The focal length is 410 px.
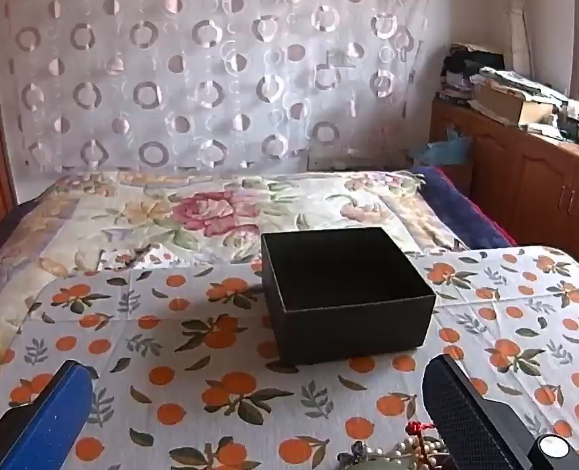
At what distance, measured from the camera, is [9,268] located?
0.775m

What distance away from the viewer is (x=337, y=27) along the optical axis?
1996 mm

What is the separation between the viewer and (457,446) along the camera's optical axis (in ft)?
0.276

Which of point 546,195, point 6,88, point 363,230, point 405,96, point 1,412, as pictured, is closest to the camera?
point 1,412

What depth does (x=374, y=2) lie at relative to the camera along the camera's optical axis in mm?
1959

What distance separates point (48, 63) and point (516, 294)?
2247mm

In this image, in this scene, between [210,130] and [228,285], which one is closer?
[228,285]

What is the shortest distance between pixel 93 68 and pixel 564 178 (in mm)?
2251

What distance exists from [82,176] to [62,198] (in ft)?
0.570

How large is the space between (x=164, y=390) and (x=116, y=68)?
2.025 metres

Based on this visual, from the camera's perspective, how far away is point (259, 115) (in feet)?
7.064

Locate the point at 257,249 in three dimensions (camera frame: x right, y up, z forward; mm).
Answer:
(-82, -38, 1054)

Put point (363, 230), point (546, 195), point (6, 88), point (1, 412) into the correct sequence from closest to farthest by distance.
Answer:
point (1, 412) → point (363, 230) → point (546, 195) → point (6, 88)

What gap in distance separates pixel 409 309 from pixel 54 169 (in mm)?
2244

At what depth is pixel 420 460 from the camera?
22.7cm

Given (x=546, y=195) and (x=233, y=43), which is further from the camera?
(x=233, y=43)

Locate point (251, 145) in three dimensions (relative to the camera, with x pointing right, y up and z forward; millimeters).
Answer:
(-205, 491, 2215)

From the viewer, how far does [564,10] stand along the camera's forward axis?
153.8cm

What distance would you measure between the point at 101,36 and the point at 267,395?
2093 mm

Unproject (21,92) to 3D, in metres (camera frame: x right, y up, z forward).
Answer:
(-1.423, 0.788, 1.788)

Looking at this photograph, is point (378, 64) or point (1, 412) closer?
point (1, 412)

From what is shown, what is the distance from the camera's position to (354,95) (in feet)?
7.136

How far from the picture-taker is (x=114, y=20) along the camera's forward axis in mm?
1759
